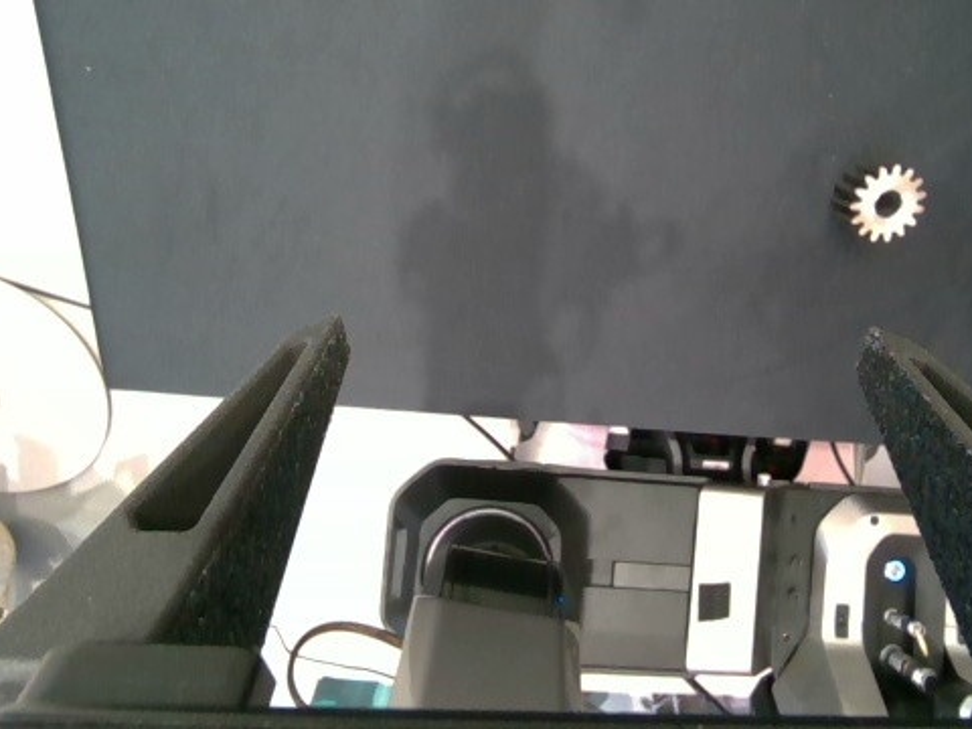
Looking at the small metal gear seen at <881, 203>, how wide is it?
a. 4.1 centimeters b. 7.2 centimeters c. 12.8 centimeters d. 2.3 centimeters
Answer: a. 4.1 centimeters
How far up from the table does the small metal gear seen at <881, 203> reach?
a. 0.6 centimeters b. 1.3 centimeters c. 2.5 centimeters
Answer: c. 2.5 centimeters
